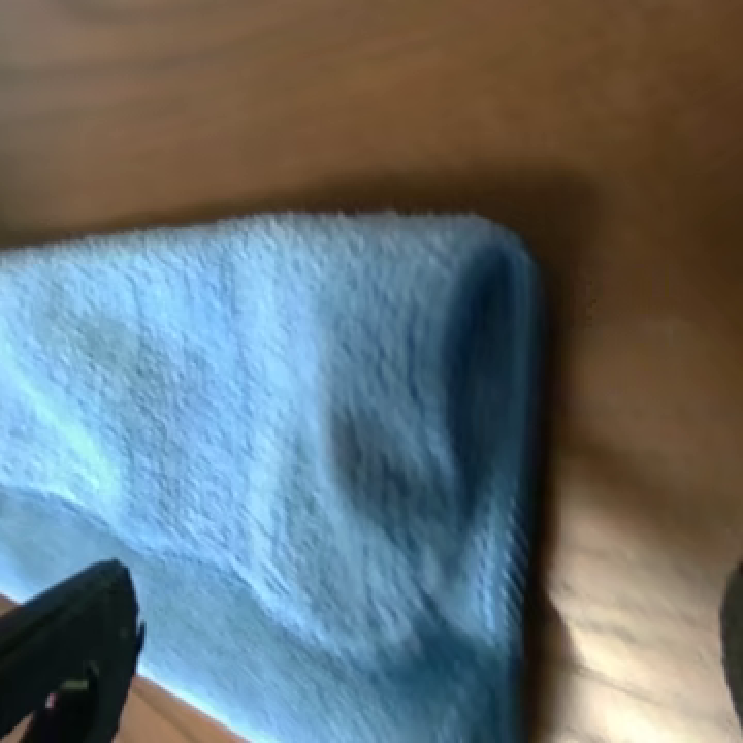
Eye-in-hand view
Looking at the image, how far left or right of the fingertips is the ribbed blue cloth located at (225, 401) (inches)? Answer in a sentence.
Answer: With respect to the gripper tips, the lateral displacement of the ribbed blue cloth located at (225, 401) is 1.7 in to the left.
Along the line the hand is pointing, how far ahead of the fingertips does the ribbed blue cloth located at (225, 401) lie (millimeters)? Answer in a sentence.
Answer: The gripper's remaining advance to be level with the ribbed blue cloth located at (225, 401) is 60 mm.
